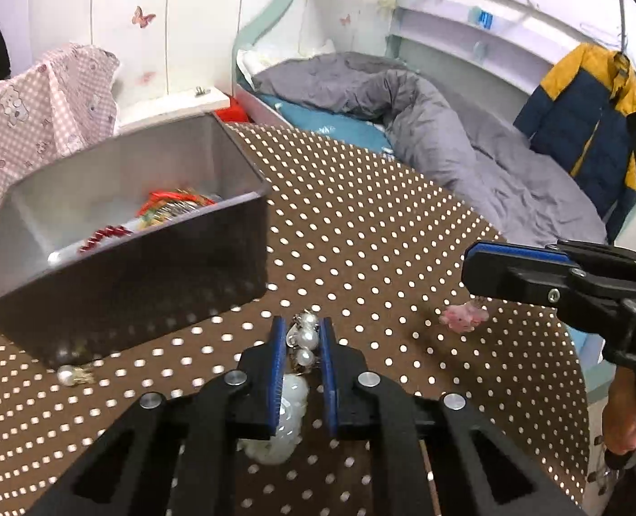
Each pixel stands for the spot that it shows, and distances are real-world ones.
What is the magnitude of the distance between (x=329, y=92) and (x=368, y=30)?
102.6cm

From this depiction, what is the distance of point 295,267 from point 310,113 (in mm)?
1008

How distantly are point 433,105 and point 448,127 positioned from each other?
0.11 m

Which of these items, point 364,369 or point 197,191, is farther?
point 197,191

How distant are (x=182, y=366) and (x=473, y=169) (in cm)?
74.5

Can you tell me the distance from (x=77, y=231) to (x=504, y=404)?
0.29 metres

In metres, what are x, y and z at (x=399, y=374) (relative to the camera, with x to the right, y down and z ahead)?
(0.042, 0.059, 0.129)

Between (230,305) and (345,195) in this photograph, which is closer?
(230,305)

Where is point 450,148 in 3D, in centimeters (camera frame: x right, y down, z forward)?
(34.5, -27.9, 62.4)

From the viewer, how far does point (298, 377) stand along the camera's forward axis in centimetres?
11.8

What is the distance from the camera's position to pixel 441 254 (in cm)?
19.2

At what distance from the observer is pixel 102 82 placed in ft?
2.35

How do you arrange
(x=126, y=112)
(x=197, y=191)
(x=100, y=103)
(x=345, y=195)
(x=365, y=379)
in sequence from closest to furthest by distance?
(x=365, y=379) → (x=197, y=191) → (x=345, y=195) → (x=100, y=103) → (x=126, y=112)

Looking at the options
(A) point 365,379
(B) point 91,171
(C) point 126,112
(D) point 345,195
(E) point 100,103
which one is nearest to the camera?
(A) point 365,379

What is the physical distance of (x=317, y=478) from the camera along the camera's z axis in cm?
9.2

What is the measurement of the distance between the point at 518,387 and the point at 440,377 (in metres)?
0.06

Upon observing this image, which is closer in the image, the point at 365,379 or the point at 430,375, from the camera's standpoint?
the point at 365,379

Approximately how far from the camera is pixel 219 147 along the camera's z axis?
0.14 m

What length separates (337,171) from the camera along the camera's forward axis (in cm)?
23.6

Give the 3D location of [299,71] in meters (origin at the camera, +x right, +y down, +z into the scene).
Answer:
(-0.074, -0.878, 1.103)

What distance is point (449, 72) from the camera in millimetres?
1339

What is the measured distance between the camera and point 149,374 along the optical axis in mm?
108

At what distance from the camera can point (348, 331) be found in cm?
14.1
